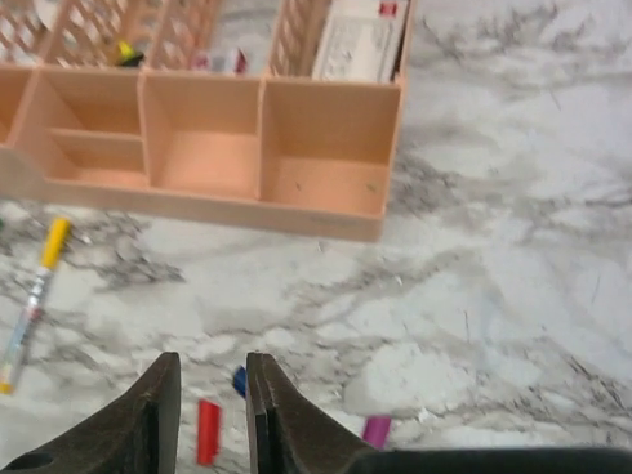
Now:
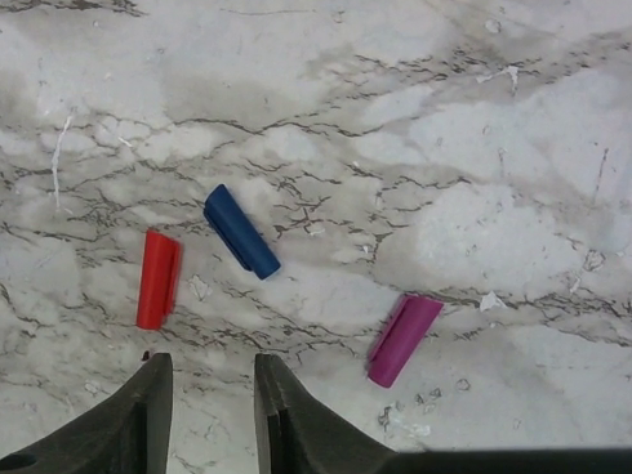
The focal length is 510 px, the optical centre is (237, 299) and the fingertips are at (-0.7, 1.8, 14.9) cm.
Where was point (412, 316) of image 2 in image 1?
[372, 430]
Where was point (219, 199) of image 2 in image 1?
[241, 374]
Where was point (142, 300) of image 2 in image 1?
[199, 447]
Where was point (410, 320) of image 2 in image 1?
[372, 433]
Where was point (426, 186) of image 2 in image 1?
[364, 349]
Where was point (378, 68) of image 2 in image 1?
[322, 289]
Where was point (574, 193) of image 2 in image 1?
[455, 339]
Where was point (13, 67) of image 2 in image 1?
[114, 318]
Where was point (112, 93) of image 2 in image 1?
[172, 324]
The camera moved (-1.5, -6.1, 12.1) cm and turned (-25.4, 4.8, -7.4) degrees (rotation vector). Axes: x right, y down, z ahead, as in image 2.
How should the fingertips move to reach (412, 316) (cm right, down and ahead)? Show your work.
In image 1: (372, 430)
Lens distortion: small
Corrected for the turn = (372, 430) rotated by (25.4, -4.8, 7.4) degrees = (322, 213)
Shift in y = 213 − 316 = -103 px
Pixels from centre = 213 − 299 = -86 px
Depth = (focal length × move down − pixels from centre × move ahead) ÷ shift = (510 × (-6.1) − (-86) × 12.1) ÷ (-103) = (-3111 − (-1040.6)) ÷ (-103) = -2070.4 ÷ (-103) = 20.1 cm
Right of the camera = (x − centre x) × depth ÷ focal length = (412 − 237) × 20.1 ÷ 510 = 6.9 cm
Down from the camera = (y − centre y) × depth ÷ focal length = (316 − 299) × 20.1 ÷ 510 = 0.7 cm
Offset = (right, down, depth) − fingertips = (6.9, 0.7, 20.1) − (-0.7, 1.8, 14.9) = (7.6, -1.1, 5.2) cm
Between the fingers? no
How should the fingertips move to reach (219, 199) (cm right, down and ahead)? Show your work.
In image 1: (241, 374)
Lens distortion: small
Corrected for the turn = (241, 374) rotated by (25.4, -4.8, 7.4) degrees = (202, 140)
Shift in y = 140 − 199 = -59 px
Pixels from centre = 140 − 299 = -159 px
Depth = (focal length × move down − pixels from centre × move ahead) ÷ shift = (510 × (-6.1) − (-159) × 12.1) ÷ (-59) = (-3111 − (-1923.9)) ÷ (-59) = -1187.1 ÷ (-59) = 20.1 cm
Right of the camera = (x − centre x) × depth ÷ focal length = (219 − 237) × 20.1 ÷ 510 = -0.7 cm
Down from the camera = (y − centre y) × depth ÷ focal length = (199 − 299) × 20.1 ÷ 510 = -3.9 cm
Offset = (right, down, depth) − fingertips = (-0.7, -3.9, 20.1) − (-0.7, 1.8, 14.9) = (0.0, -5.7, 5.2) cm
Between the fingers? no
